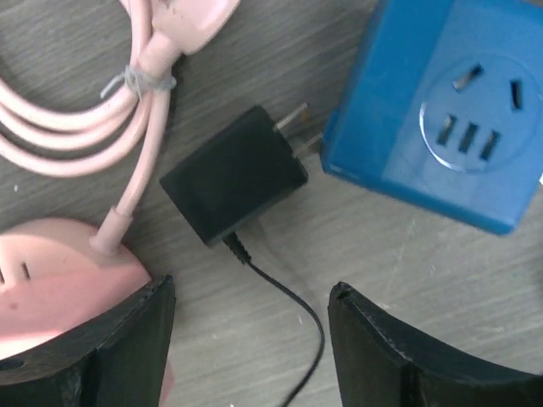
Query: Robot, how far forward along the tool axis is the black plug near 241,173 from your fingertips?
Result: Approx. 3.9 cm.
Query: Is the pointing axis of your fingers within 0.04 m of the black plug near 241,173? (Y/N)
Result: Y.
